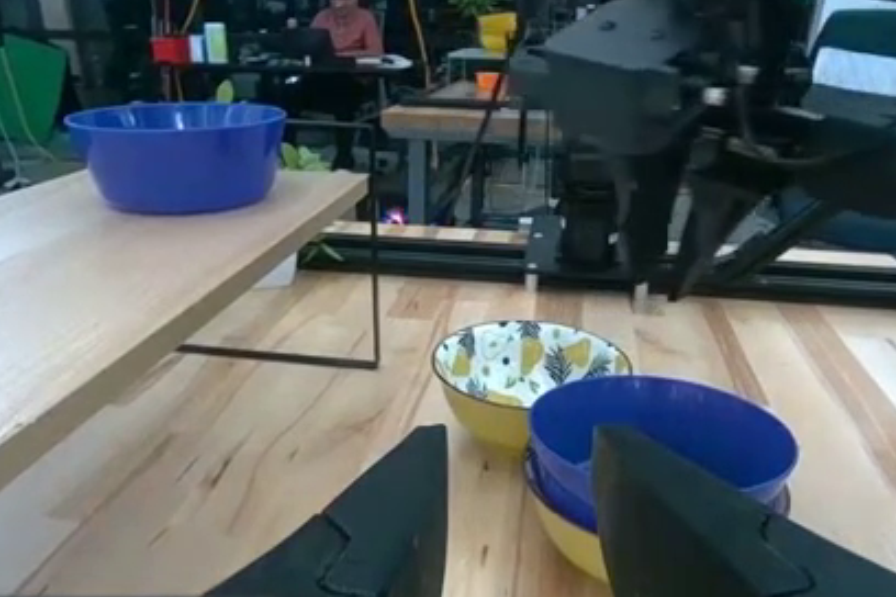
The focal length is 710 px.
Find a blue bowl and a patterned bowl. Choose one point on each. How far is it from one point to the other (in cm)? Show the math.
Blue bowl: at (181, 156), depth ≈ 36.4 cm
Patterned bowl: at (504, 361), depth ≈ 49.0 cm
Gap across the image ≈ 20.5 cm
Depth gap = 49.0 - 36.4 = 12.6 cm
Distance = √(gap across the image² + depth gap²) = √(20.5² + 12.6²) = 24.1 cm
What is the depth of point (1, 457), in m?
0.18
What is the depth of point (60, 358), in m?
0.22
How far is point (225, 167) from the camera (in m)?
0.38
